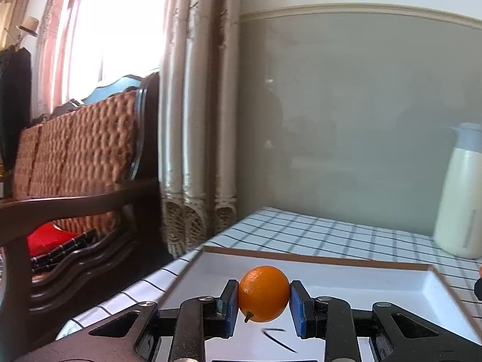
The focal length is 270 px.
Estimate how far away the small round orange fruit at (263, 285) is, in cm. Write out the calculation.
Physical size ≈ 3.0 cm
Opposite edges: (263, 265), (263, 322)
Size in the image = 322 − 265 = 57 px
Depth = focal length × physical size / size in the image = 270 × 3.0 / 57 = 14.2 cm
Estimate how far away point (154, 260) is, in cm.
76.6
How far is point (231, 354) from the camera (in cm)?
24.0
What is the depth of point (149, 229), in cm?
73.7
